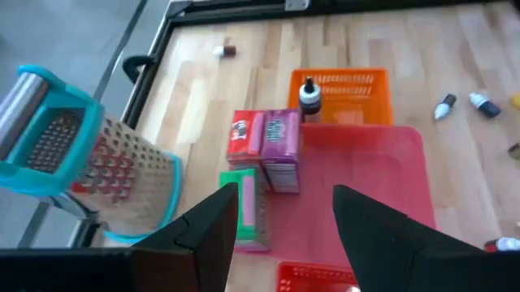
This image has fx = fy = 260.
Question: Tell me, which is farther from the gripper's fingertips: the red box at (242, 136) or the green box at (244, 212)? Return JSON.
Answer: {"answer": "red box"}

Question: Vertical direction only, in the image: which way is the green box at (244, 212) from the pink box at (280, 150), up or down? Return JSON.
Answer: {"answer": "down"}

